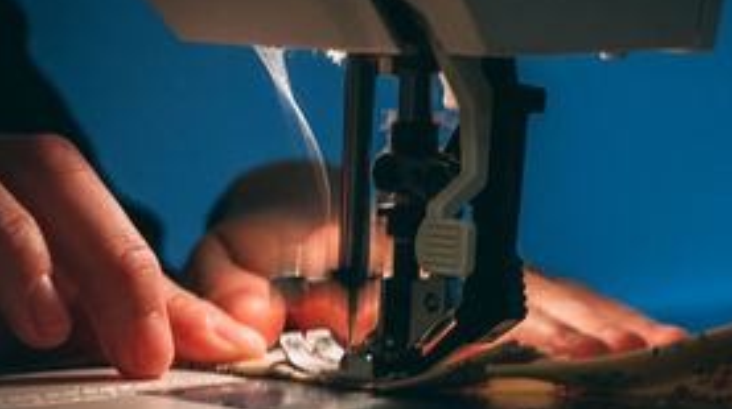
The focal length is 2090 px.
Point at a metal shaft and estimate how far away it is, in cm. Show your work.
Location: (355, 186)
Endpoints: (350, 346), (360, 56)
Size in the image = √((360 - 350)² + (346 - 56)²) = 290 px
True size ≈ 7.0 cm
Depth = focal length × true size / size in the image = 2090 × 7.0 / 290 = 50.4 cm
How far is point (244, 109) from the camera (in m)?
0.683
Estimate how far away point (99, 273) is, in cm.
50.2
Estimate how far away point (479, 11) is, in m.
0.465
